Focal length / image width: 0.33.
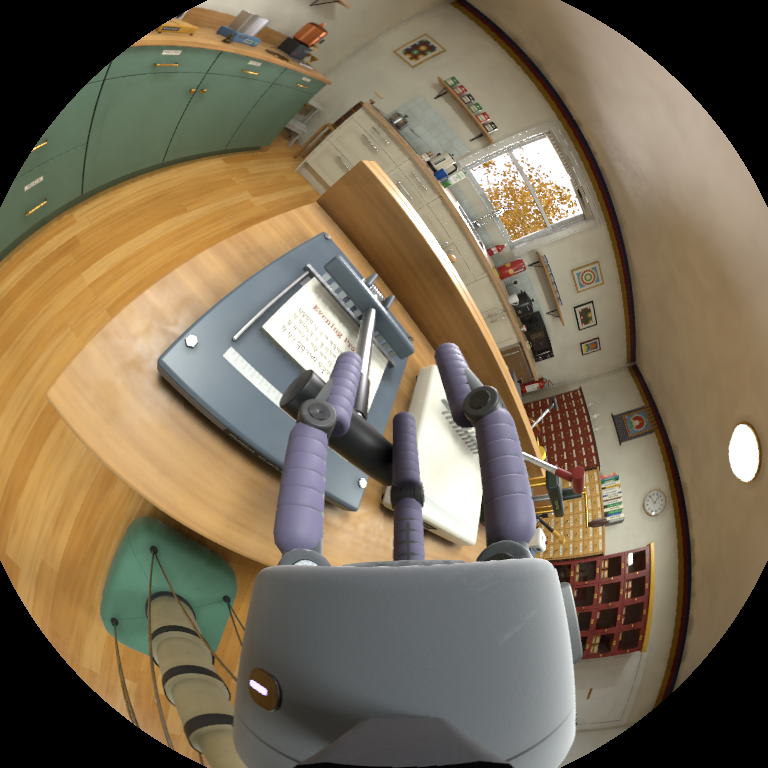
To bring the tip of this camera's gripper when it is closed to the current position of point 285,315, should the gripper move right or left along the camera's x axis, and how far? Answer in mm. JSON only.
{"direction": "left", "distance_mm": 106}

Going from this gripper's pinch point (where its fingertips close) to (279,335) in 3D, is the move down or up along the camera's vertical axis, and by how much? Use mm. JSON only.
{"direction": "up", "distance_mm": 51}

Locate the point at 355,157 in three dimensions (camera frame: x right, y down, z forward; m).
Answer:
(-0.232, -1.843, 1.486)

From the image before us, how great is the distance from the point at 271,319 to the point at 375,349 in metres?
0.148

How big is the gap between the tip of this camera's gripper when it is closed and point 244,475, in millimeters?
169

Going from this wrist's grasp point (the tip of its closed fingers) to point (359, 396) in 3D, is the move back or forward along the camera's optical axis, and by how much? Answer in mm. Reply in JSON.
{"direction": "forward", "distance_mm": 20}

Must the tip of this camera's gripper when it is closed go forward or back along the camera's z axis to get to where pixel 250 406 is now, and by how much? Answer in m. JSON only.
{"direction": "forward", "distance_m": 0.062}

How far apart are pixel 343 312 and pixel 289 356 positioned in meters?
0.103

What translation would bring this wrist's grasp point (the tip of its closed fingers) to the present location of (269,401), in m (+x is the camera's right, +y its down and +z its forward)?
(-0.109, 0.010, 0.078)

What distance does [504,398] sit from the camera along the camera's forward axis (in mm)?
606

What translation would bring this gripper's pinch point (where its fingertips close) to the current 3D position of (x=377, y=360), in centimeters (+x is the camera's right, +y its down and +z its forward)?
(-1.7, -3.5, 19.9)

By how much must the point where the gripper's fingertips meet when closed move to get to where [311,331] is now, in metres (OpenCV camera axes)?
(-0.084, -0.060, 0.125)

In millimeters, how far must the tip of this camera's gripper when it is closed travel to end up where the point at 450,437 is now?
319

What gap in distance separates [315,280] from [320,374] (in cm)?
11.7

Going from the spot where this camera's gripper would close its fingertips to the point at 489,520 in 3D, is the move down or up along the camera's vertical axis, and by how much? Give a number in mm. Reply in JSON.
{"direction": "down", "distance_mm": 29}

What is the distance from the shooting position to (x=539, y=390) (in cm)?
341.7

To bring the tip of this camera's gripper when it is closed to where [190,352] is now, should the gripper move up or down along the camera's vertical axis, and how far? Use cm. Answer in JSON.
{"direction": "up", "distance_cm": 3.0}

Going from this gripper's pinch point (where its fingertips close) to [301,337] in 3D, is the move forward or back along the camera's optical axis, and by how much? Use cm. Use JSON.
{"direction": "forward", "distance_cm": 11.3}

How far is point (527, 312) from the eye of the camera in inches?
90.23

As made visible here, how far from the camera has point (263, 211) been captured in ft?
4.267
